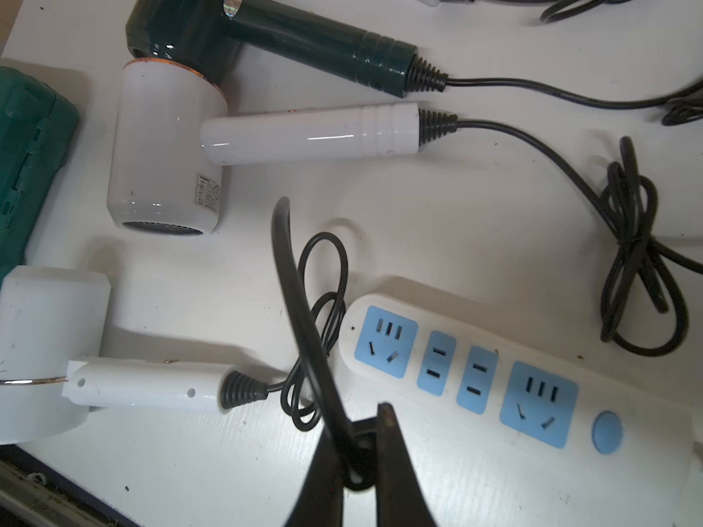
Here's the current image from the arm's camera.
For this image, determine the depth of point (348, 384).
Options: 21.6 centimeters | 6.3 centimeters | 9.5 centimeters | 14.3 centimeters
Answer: 21.6 centimeters
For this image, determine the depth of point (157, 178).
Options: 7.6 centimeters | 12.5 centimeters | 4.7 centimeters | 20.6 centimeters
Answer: 20.6 centimeters
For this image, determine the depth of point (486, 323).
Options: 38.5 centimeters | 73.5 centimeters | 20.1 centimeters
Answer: 20.1 centimeters
